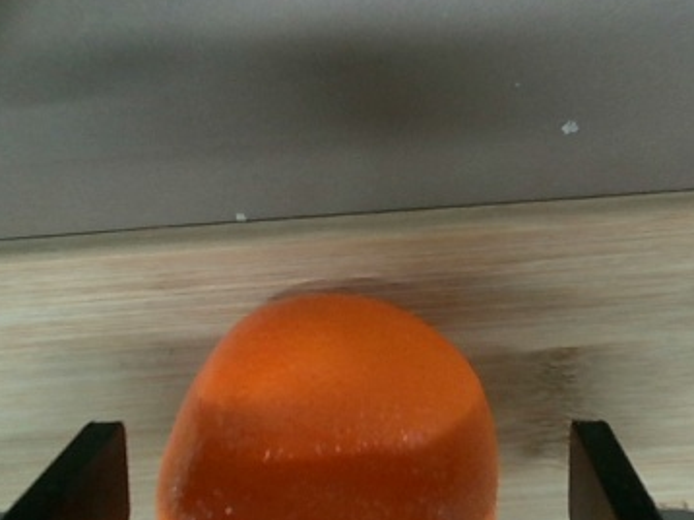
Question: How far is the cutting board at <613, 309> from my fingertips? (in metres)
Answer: Close to 0.07 metres.

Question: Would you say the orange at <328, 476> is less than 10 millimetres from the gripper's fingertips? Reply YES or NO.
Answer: NO

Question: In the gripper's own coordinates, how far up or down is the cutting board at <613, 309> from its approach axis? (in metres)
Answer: Move the gripper 0.02 metres up.

